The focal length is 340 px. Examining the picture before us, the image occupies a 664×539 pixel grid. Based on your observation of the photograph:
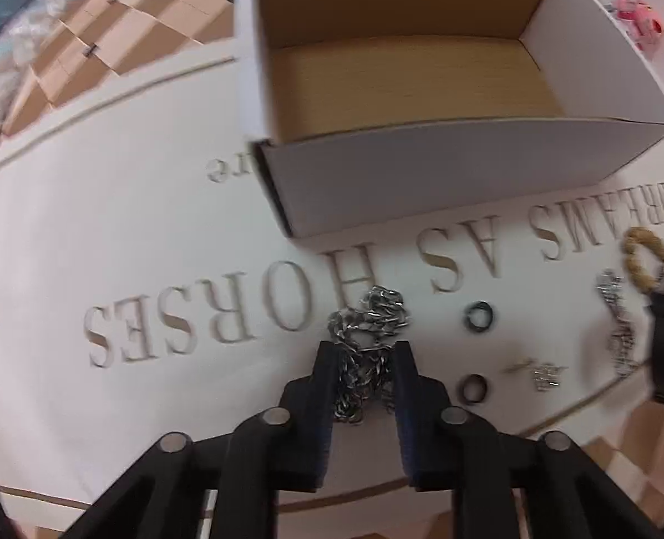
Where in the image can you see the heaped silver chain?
[368, 330]

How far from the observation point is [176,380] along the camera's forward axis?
0.421 ft

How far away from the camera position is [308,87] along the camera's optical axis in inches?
6.10

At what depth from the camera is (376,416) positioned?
0.126 m

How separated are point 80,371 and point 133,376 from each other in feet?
0.115

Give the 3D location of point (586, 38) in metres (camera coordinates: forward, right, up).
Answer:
(0.115, 0.137, 0.129)

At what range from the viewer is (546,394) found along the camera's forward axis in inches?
4.94

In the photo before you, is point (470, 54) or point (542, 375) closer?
point (542, 375)

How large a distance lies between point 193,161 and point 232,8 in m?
0.128

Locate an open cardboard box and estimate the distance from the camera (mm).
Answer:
(415, 107), 153 mm

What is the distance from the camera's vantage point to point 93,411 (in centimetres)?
12.3

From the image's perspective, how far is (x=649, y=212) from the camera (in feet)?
0.477

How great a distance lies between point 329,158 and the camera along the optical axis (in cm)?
8.3

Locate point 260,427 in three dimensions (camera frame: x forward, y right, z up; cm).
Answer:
(7.5, -1.8, -3.8)

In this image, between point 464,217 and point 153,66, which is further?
point 153,66

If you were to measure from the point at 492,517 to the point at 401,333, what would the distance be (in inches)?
3.55

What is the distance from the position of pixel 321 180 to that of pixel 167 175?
0.096 metres

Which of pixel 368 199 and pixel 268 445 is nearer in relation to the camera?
pixel 268 445

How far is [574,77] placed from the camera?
13.8cm
